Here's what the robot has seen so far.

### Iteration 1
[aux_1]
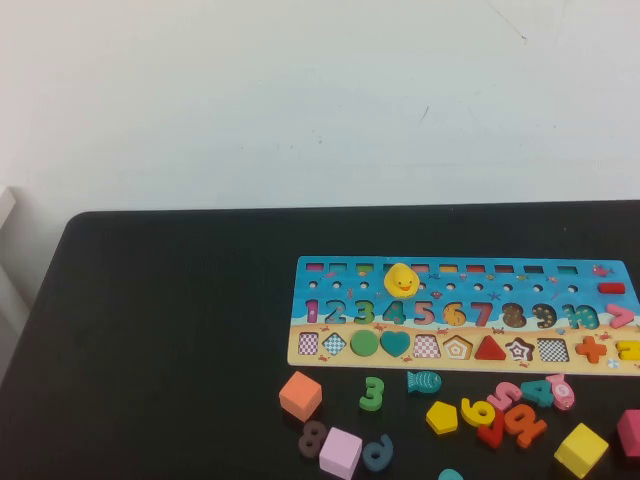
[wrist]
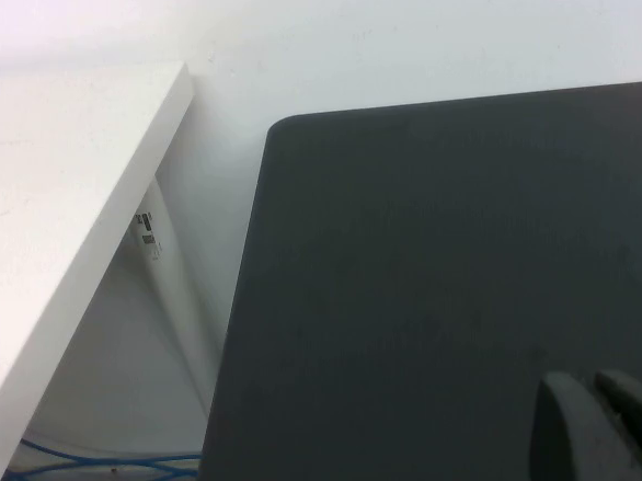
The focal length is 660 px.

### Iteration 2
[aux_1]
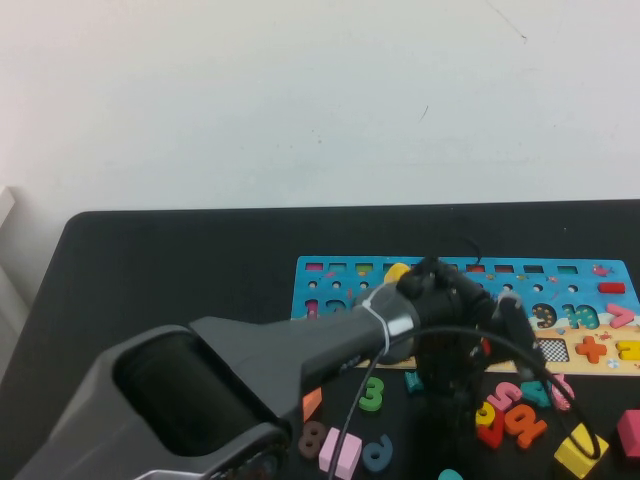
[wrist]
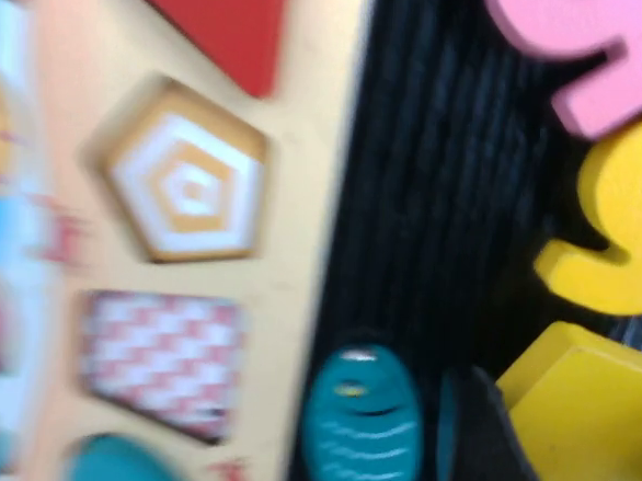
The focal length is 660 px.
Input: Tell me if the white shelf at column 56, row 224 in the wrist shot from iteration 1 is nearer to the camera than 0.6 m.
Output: yes
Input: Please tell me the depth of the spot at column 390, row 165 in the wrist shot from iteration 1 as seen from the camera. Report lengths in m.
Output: Roughly 0.528 m from the viewpoint.
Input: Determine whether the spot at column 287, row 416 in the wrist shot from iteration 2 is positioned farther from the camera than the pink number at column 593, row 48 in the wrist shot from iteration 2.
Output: yes
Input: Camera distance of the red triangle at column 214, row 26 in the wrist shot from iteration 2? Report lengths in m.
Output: Somewhere near 0.105 m.
